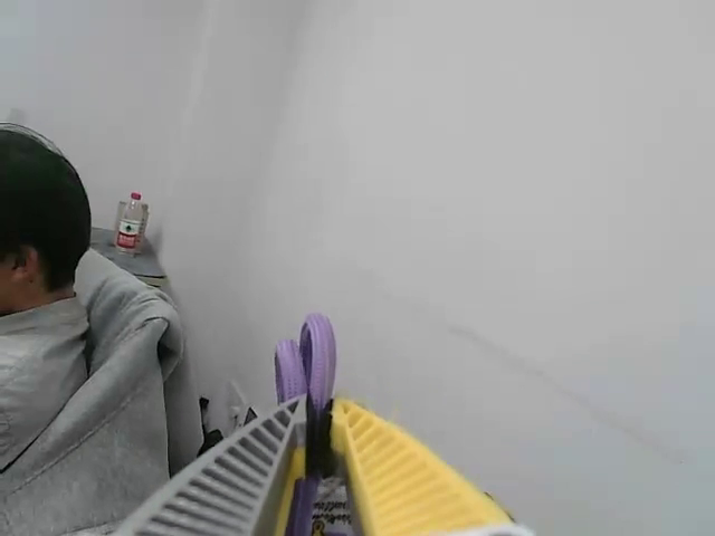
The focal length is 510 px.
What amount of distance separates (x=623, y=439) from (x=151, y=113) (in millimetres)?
1876

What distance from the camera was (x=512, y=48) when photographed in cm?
71.5

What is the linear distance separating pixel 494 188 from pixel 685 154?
0.232m

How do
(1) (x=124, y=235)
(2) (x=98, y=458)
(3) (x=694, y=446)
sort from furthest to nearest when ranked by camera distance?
1. (1) (x=124, y=235)
2. (2) (x=98, y=458)
3. (3) (x=694, y=446)

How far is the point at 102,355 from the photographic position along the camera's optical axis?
2.437ft

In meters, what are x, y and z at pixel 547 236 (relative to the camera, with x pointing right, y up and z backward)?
(0.247, 0.034, -0.620)

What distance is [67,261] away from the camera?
732 millimetres

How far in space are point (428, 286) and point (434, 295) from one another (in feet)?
0.058

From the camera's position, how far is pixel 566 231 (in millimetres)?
600

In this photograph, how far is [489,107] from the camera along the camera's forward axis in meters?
0.739

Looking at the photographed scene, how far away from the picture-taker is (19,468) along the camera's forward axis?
1.965 feet

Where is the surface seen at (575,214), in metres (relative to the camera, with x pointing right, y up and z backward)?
(0.268, 0.057, -0.593)

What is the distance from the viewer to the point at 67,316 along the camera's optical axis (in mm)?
741

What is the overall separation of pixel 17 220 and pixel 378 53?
685 millimetres

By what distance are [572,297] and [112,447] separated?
0.602m

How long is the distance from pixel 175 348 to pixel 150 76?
1.477 m

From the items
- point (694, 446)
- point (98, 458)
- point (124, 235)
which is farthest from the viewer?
point (124, 235)

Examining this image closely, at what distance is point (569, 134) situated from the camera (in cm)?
61.9

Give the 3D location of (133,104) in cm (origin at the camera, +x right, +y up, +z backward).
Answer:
(-78.4, 59.2, -188.6)

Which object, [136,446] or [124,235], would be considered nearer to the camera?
[136,446]

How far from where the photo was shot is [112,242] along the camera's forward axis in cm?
181.7

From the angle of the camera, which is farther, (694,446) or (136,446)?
(136,446)

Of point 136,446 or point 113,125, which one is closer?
point 136,446
